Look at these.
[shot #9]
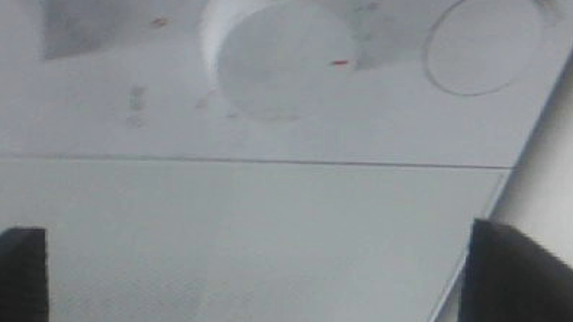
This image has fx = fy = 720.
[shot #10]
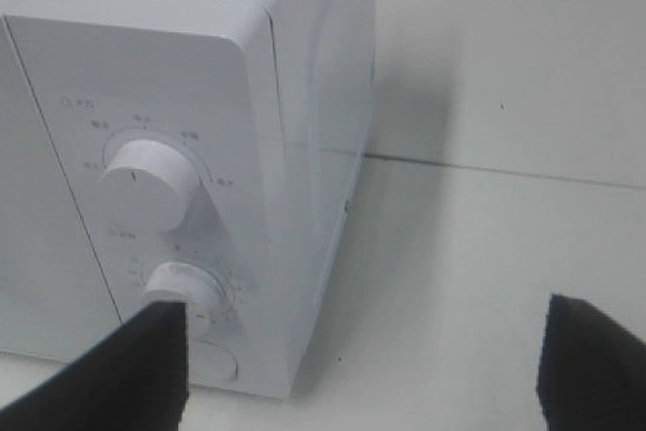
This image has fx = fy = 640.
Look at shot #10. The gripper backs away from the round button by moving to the right.
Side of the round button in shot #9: right.
